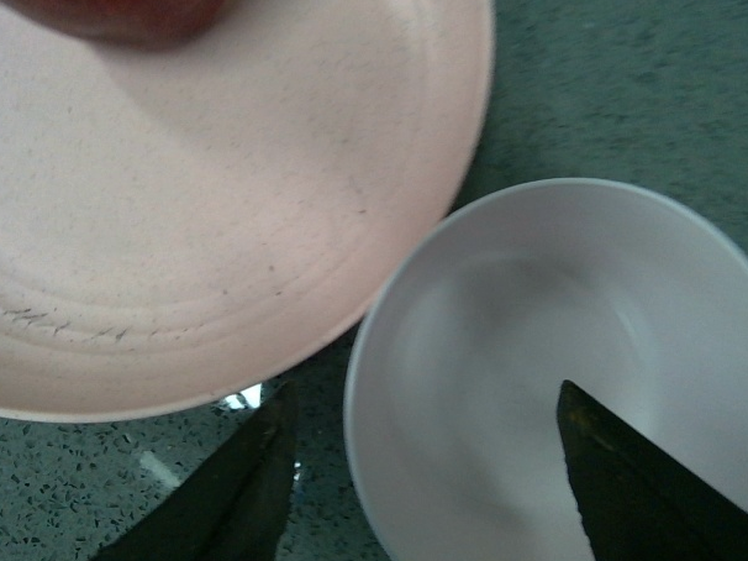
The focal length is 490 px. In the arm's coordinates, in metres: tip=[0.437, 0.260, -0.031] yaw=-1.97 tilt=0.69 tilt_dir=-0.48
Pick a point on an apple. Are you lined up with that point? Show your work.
Apple: at (153, 14)
Spot straight below the gripper: (390, 382)
Offset right in the image ~ -0.074 m
Offset up in the image ~ 0.106 m
Image right, in the arm's axes = (cos(yaw), sin(yaw)) = (cos(-1.97), sin(-1.97)) = (-0.389, -0.921)
Image up, in the arm's axes = (-sin(yaw), cos(yaw)) = (0.921, -0.389)
Move = offset right * image right + offset up * image up = -0.074 * (-0.389, -0.921) + 0.106 * (0.921, -0.389) = (0.126, 0.027) m
New position = tip + move = (0.437, 0.260) + (0.126, 0.027) = (0.563, 0.287) m
Length of the move = sqrt(0.126**2 + 0.027**2) = 0.129 m
Lined up (within 0.02 m)? 0.129 >= 0.02, so no
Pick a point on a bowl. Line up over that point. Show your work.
Bowl: at (590, 282)
Spot straight below the gripper: (390, 382)
Offset right in the image ~ 0.065 m
Offset up in the image ~ 0.033 m
Image right, in the arm's axes = (cos(yaw), sin(yaw)) = (cos(-1.97), sin(-1.97)) = (-0.389, -0.921)
Image up, in the arm's axes = (-sin(yaw), cos(yaw)) = (0.921, -0.389)
Move = offset right * image right + offset up * image up = 0.065 * (-0.389, -0.921) + 0.033 * (0.921, -0.389) = (0.005, -0.073) m
New position = tip + move = (0.437, 0.260) + (0.005, -0.073) = (0.442, 0.187) m
Length of the move = sqrt(0.005**2 + (-0.073)**2) = 0.073 m
Lined up before moving (within 0.02 m)? 0.073 >= 0.02, so no
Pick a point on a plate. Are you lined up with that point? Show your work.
Plate: at (203, 205)
Spot straight below the gripper: (390, 382)
Offset right in the image ~ -0.062 m
Offset up in the image ~ 0.055 m
Image right, in the arm's axes = (cos(yaw), sin(yaw)) = (cos(-1.97), sin(-1.97)) = (-0.389, -0.921)
Image up, in the arm's axes = (-sin(yaw), cos(yaw)) = (0.921, -0.389)
Move = offset right * image right + offset up * image up = -0.062 * (-0.389, -0.921) + 0.055 * (0.921, -0.389) = (0.075, 0.036) m
New position = tip + move = (0.437, 0.260) + (0.075, 0.036) = (0.512, 0.296) m
Length of the move = sqrt(0.075**2 + 0.036**2) = 0.083 m
Lined up (within 0.02 m)? 0.083 >= 0.02, so no
